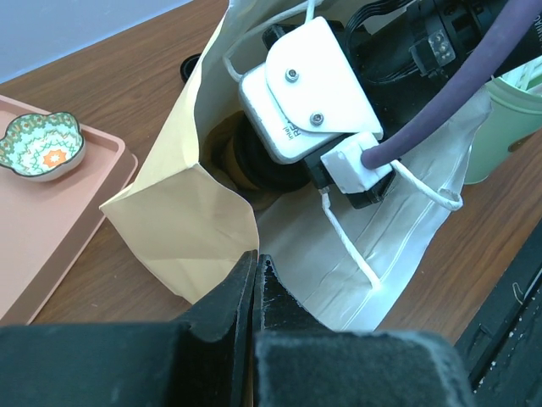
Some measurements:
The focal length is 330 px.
### How far is the surface at (251,91) from where the picture was taken? No need to be exact. Spell it out.
one hundred thirty-one millimetres

### How far back from the surface at (321,71) is the surface at (444,42) along the optical axis? No need to be exact. Spell it out.
twenty-nine millimetres

### The surface at (284,383) closer than 10 millimetres to the lens?
no

### the depth at the surface at (451,38)? No need to be exact. Spell it out.
one hundred fifty-nine millimetres

### Find the distance between the surface at (517,351) and the camera. No need to be exact. Spell it out.
three hundred fifty-three millimetres

### how far away is the surface at (487,299) from the camera in this shot
No need to be exact. Spell it out.
three hundred eighty-two millimetres

### Please compute the straight-line distance between the surface at (517,351) and the surface at (284,383). No need to be exact. Spell it out.
four hundred thirty-six millimetres

